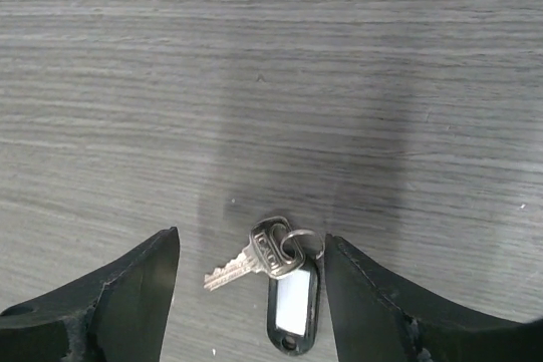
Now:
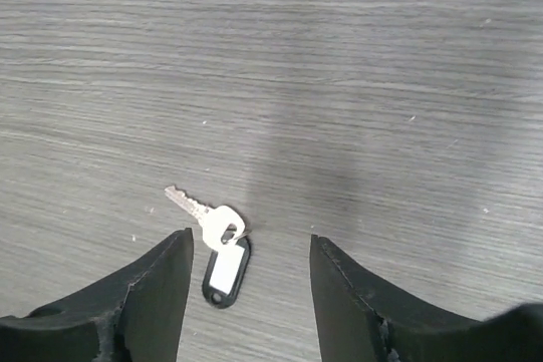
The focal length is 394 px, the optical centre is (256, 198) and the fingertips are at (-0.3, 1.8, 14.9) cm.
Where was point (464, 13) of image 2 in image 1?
out of view
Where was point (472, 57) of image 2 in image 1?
out of view
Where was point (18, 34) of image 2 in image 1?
out of view
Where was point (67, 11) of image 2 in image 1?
[48, 57]
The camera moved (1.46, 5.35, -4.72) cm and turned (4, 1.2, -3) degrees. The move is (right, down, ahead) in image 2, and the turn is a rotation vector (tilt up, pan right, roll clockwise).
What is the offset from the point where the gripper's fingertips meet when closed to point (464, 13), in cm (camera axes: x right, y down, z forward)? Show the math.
Same point in image 1: out of view, so can't triangulate
Estimated depth ≈ 16.8 cm
Right of the camera ≈ 9.0 cm
Down from the camera ≈ -8.0 cm
Offset = (right, down, depth) - fingertips = (9.0, -8.0, 16.8) - (-0.3, 1.8, 14.9) = (9.3, -9.8, 1.9) cm
If I closed now, would that point be between the fingertips? no
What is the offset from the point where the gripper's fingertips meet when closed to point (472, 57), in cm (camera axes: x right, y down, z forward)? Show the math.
Same point in image 1: out of view, so can't triangulate
Estimated depth ≈ 16.9 cm
Right of the camera = (x - centre x) * depth / focal length = (472 - 256) * 16.9 / 394 = 9.3 cm
Down from the camera = (y - centre y) * depth / focal length = (57 - 198) * 16.9 / 394 = -6.0 cm
Offset = (right, down, depth) - fingertips = (9.3, -6.0, 16.9) - (-0.3, 1.8, 14.9) = (9.6, -7.8, 2.0) cm
If I closed now, would that point be between the fingertips? no
